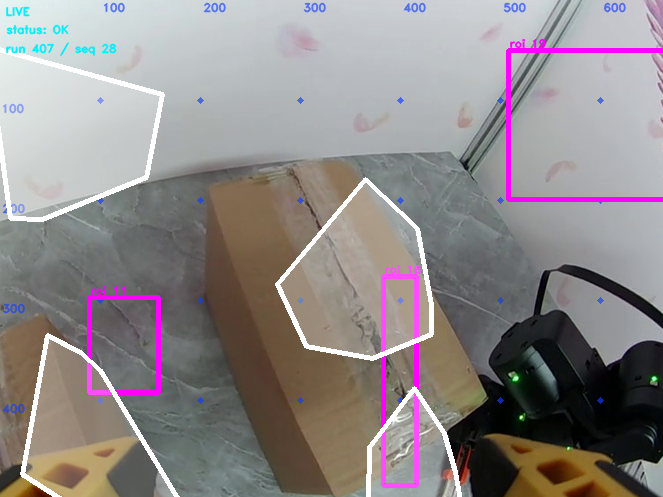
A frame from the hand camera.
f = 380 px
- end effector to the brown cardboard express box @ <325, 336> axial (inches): 5
